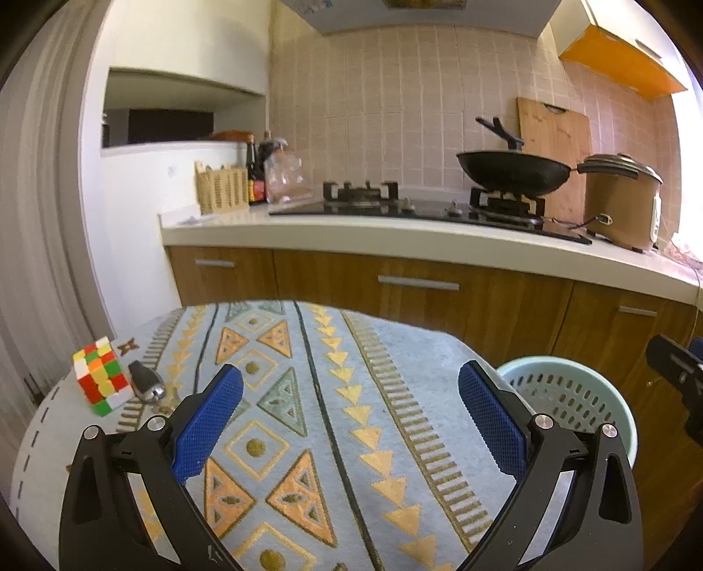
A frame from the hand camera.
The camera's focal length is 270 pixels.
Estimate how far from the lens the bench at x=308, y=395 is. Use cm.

Its depth is about 24.4 cm.

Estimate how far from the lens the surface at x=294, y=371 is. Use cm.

Its depth is about 27.3 cm.

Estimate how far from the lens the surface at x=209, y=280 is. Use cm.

Its depth is about 63.3 cm.

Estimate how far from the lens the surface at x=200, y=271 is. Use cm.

Its depth is about 63.3 cm.

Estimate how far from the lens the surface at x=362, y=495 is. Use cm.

Its depth is about 15.2 cm.

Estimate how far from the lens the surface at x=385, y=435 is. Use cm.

Its depth is about 20.3 cm.

